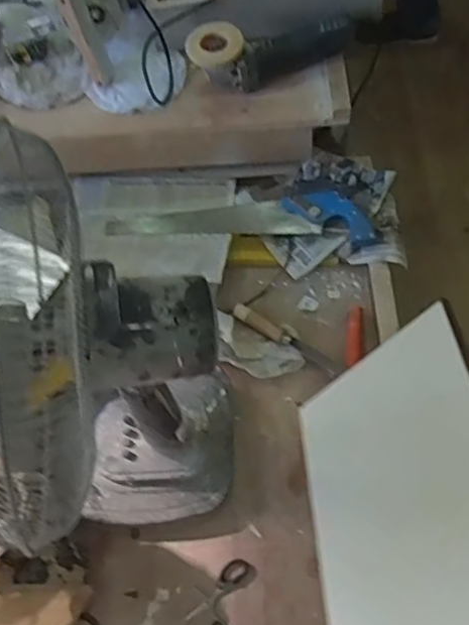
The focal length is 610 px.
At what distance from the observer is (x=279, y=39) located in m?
1.110

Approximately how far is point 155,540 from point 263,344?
1.210 feet

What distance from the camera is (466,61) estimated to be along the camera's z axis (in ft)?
6.137

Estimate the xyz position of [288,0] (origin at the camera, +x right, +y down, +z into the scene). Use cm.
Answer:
(10.0, -56.6, 112.2)

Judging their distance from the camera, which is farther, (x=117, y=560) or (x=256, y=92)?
(x=256, y=92)

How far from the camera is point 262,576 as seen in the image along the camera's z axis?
2.992ft

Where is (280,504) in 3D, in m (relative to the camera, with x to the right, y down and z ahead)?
(0.074, 0.305, 0.955)

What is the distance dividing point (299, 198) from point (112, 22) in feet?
1.520

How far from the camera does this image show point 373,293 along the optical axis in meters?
1.080

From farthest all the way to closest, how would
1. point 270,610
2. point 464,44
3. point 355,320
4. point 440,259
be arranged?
point 464,44 > point 440,259 > point 355,320 > point 270,610

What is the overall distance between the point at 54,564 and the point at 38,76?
87.0 centimetres

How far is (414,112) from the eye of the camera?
1812 millimetres

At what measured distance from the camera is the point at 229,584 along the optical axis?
0.910m

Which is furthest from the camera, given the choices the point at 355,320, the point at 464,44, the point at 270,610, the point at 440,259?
the point at 464,44

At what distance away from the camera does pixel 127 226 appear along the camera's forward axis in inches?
47.67

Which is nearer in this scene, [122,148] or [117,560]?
[117,560]

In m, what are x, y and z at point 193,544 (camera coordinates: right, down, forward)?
(-0.064, 0.361, 0.939)

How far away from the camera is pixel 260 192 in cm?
119.2

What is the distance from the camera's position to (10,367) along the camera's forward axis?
1.968ft

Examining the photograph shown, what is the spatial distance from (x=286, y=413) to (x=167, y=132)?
543 mm

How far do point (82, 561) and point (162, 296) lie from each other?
19.73 inches

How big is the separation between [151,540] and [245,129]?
718 millimetres
